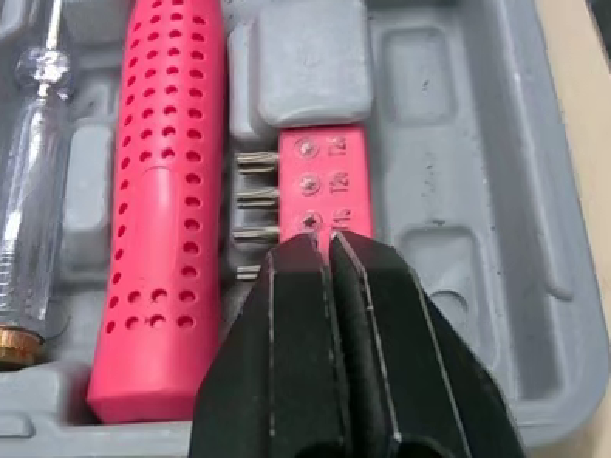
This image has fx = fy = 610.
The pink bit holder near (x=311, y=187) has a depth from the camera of 112 millimetres.
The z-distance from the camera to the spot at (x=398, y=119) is 133 millimetres.
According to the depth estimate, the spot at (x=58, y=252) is 120 millimetres from the camera.
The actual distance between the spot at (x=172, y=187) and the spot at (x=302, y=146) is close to 26 millimetres.
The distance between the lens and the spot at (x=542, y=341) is 101 millimetres.
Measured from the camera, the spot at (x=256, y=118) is 119 millimetres away.
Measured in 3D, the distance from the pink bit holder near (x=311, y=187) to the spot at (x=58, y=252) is 53 millimetres.
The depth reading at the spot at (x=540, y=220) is 105 millimetres.
